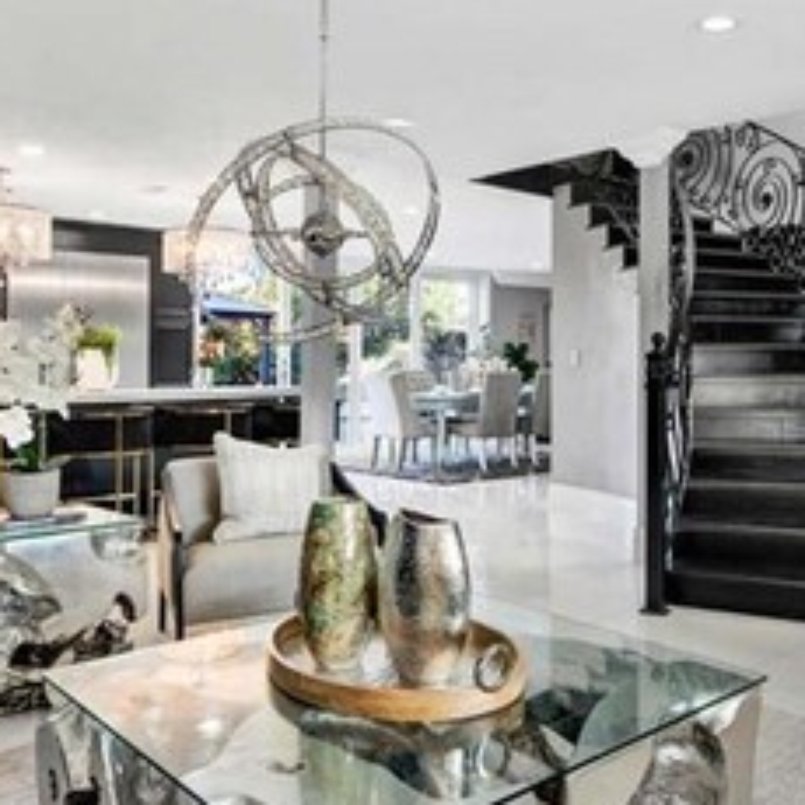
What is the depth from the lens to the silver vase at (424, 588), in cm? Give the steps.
Opposite edges: (421, 511), (421, 689)
Actual span across the view ~ 38.1 cm
Span in the image = 689 - 511 = 178 px
Focal length ~ 970 px
Depth = focal length * actual span / span in the image = 970 * 38.1 / 178 = 207.6 cm
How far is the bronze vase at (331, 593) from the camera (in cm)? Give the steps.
Opposite edges: (340, 493), (333, 674)
Actual span across the view ~ 41.0 cm
Span in the image = sqrt((340 - 333)**2 + (674 - 493)**2) = 181 px
Depth = focal length * actual span / span in the image = 970 * 41.0 / 181 = 219.7 cm
